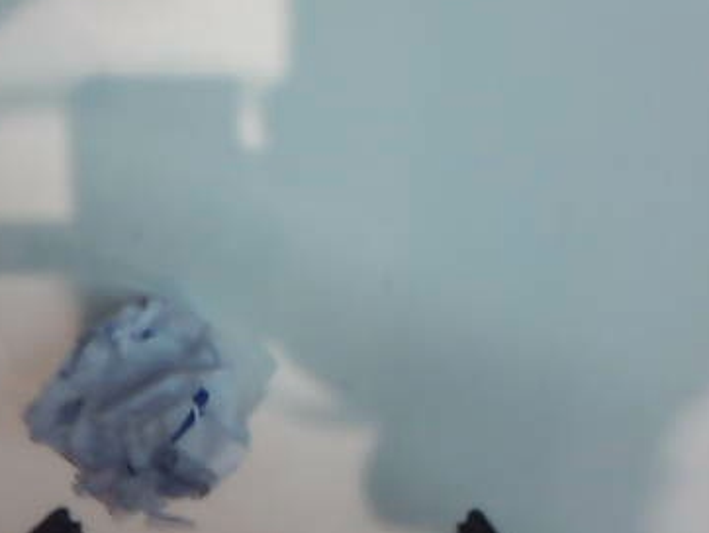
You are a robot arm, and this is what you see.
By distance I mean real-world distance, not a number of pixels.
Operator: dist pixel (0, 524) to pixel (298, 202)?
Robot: roughly 95mm
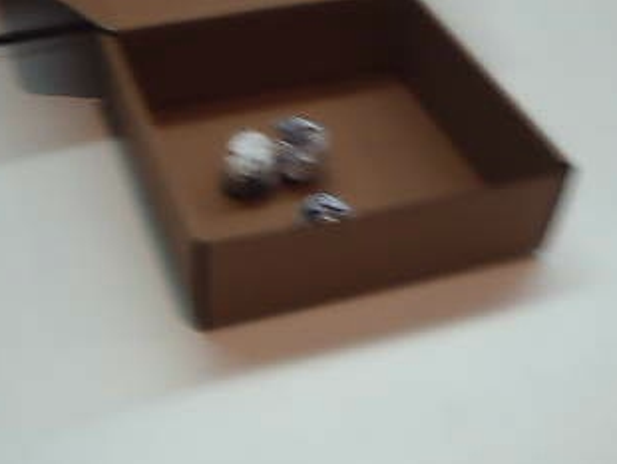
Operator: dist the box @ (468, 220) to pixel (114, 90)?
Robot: roughly 232mm
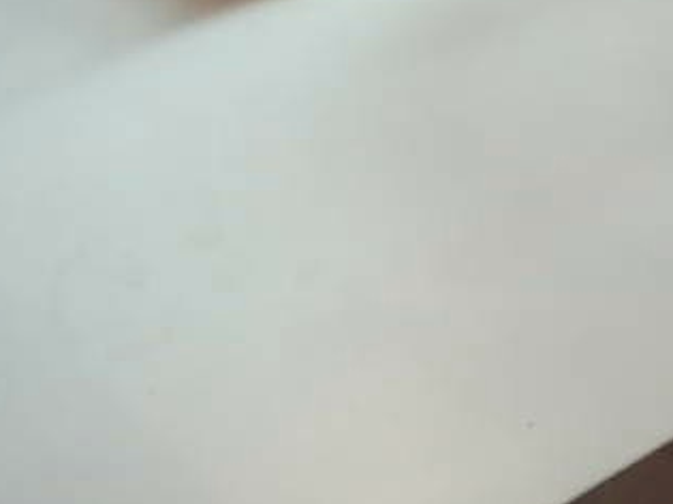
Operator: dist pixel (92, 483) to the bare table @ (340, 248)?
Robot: roughly 126mm
